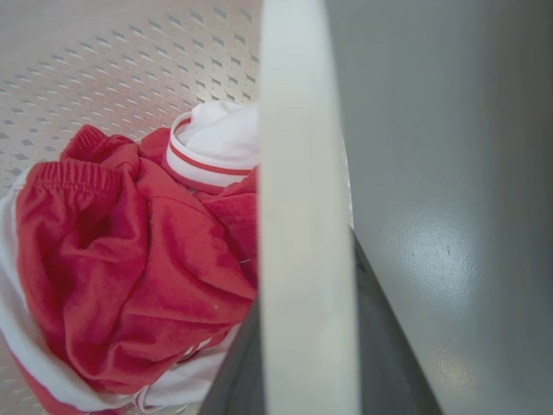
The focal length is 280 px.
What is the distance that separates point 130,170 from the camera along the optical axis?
0.184m

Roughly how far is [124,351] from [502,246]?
0.286 metres

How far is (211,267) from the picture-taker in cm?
16.2

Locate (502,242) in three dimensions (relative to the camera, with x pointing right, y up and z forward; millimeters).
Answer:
(194, -31, 220)

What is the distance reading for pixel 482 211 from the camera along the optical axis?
0.226 m

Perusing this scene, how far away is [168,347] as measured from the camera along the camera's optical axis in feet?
0.539

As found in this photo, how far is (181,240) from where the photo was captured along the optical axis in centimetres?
16.9

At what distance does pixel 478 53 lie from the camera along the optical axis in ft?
0.752

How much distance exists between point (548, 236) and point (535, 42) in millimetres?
172

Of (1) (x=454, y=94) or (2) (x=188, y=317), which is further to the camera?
(1) (x=454, y=94)

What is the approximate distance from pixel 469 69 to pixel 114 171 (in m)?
0.291

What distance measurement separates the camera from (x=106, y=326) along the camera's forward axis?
0.161 m

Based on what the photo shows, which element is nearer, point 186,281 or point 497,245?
point 186,281

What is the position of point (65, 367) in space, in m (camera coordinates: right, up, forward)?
(-0.110, -0.084, 0.156)

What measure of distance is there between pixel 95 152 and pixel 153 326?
116 millimetres

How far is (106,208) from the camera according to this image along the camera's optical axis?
17.7 cm

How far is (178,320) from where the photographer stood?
0.166 metres

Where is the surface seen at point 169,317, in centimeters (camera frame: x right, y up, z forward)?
(-5.8, -6.0, 16.2)

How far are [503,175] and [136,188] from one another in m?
0.288

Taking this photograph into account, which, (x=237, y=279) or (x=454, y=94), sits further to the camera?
(x=454, y=94)

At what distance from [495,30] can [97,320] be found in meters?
0.376
